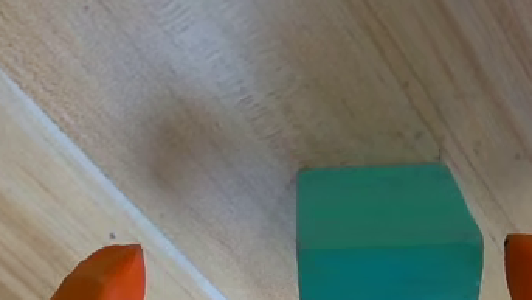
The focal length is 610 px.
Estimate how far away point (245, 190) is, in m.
0.169
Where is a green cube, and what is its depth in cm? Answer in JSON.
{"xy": [388, 235], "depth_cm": 13.4}
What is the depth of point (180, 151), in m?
0.164
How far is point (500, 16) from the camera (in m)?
0.145
